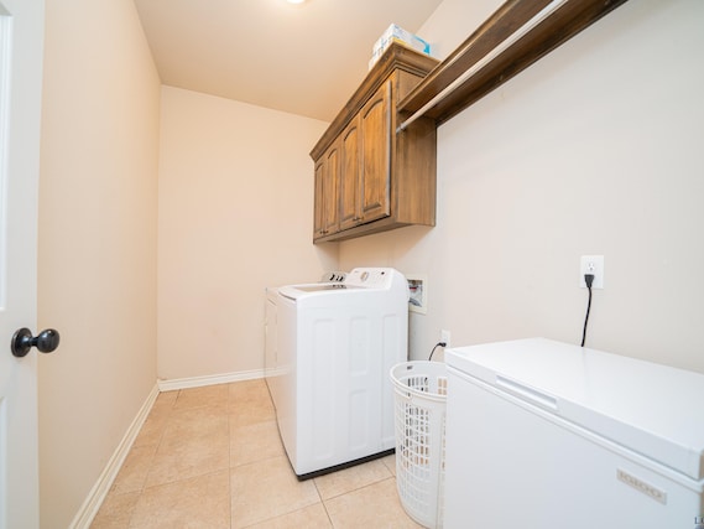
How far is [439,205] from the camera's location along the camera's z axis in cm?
164

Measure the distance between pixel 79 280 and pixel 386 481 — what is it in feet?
5.65

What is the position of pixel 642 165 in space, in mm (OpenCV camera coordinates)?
(888, -302, 826)

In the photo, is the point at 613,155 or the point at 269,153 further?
the point at 269,153

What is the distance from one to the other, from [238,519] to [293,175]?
8.95 feet

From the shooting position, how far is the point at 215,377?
269 cm

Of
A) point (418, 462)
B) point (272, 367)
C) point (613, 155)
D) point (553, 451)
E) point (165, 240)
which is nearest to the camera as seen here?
point (553, 451)

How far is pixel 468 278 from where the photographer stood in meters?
1.44

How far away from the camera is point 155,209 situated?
2438 millimetres

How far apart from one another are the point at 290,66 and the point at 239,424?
2.79m

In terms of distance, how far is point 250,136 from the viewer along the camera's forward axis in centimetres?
281

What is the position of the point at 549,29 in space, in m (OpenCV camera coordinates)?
(0.74, -0.88, 1.02)

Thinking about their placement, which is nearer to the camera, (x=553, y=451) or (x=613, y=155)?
(x=553, y=451)

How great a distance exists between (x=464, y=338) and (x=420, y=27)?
6.80 ft

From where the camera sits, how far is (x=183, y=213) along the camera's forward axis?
2603 mm

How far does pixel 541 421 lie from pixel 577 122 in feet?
3.38

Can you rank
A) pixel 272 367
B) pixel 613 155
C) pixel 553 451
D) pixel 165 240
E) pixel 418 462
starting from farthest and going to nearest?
pixel 165 240, pixel 272 367, pixel 418 462, pixel 613 155, pixel 553 451

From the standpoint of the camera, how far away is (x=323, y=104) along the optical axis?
2786 mm

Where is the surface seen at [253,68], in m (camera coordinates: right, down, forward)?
(-0.82, -1.62, 2.30)

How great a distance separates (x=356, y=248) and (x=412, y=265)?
0.95 metres

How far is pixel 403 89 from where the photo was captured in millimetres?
1529

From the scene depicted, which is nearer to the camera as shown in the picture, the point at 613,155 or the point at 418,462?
the point at 613,155

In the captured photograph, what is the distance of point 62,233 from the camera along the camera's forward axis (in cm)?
108
